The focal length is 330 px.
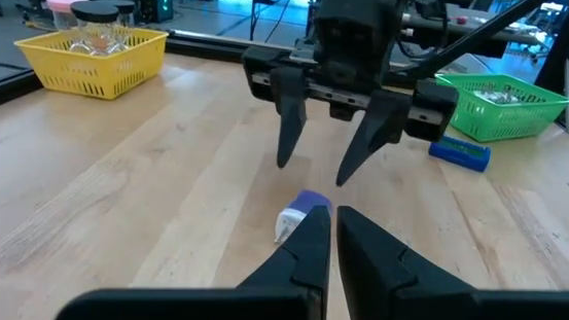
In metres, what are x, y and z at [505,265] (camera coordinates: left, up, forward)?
(-0.164, -0.079, 0.237)

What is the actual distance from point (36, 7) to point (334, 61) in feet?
14.93

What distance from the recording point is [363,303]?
0.248 ft

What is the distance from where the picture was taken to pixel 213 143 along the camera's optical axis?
352mm

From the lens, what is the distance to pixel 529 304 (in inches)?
1.33

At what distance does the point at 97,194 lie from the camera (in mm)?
267

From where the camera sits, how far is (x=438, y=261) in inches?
9.30

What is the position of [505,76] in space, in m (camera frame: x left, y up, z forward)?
(-0.339, 0.128, 0.491)

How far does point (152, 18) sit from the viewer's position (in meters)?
4.19

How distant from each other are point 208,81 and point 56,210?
301 millimetres

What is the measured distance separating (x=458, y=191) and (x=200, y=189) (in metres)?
0.24

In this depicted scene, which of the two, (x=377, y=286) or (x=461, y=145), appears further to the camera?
(x=461, y=145)

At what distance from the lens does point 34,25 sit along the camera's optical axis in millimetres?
3541

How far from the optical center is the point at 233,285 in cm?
20.7

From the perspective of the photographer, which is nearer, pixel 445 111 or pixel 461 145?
pixel 445 111

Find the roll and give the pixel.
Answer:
(303, 215)

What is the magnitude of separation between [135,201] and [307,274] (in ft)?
0.77
